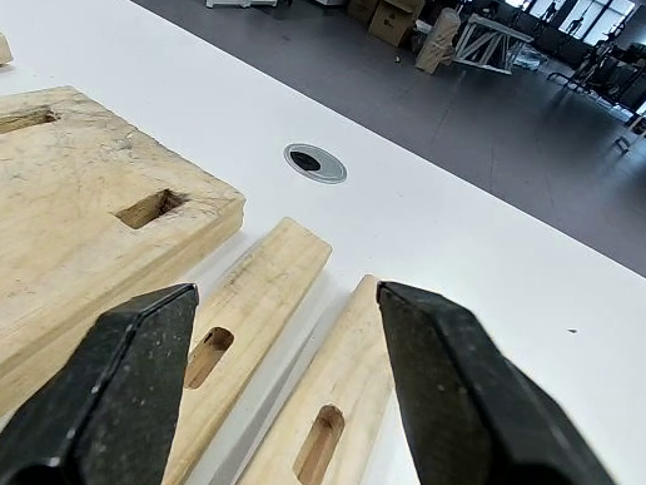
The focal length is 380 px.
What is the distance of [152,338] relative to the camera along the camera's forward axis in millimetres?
70

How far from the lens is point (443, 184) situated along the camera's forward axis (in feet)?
1.314

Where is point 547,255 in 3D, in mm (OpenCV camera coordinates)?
(204, 13, 368)

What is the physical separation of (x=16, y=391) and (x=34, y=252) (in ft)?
0.168

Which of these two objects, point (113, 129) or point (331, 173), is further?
point (331, 173)

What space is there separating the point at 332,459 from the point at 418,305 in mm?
81

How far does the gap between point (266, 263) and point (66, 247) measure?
3.40 inches

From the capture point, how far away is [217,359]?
0.145 m

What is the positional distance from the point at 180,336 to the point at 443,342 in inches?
2.30

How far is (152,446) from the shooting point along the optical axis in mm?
67

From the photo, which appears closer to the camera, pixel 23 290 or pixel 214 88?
pixel 23 290

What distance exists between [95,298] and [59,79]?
9.51 inches

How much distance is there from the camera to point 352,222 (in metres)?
0.288

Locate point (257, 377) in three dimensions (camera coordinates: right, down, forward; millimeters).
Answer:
(-29, 61, 165)

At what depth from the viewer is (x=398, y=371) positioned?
87mm

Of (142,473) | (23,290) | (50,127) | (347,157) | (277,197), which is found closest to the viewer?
(142,473)

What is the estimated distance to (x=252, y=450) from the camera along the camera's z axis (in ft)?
0.463

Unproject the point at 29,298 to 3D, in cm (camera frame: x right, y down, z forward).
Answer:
(-10.1, 1.9, 12.2)

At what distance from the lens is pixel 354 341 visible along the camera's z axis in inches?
6.79

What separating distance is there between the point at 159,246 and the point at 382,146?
306 millimetres

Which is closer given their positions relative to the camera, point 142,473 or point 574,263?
point 142,473

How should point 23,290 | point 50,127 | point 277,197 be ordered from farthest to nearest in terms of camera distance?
point 277,197, point 50,127, point 23,290

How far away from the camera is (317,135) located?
378 millimetres
